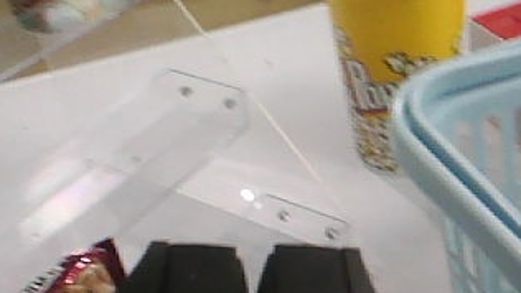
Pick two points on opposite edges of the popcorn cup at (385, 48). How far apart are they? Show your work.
Physical size: about 9.7 cm
Edge pixels: (341, 59), (464, 29)
Apparent size = sqrt((464 - 341)^2 + (59 - 29)^2) = 127 px
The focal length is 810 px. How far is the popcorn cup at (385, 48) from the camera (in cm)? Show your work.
Distance from the camera = focal length * physical size / apparent size = 810 * 9.7 / 127 = 61.9 cm
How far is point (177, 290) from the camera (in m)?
0.102
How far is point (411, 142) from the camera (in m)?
0.401
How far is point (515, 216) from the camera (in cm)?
34.3
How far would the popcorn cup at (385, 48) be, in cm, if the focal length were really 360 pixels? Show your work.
Distance from the camera = focal length * physical size / apparent size = 360 * 9.7 / 127 = 27.5 cm
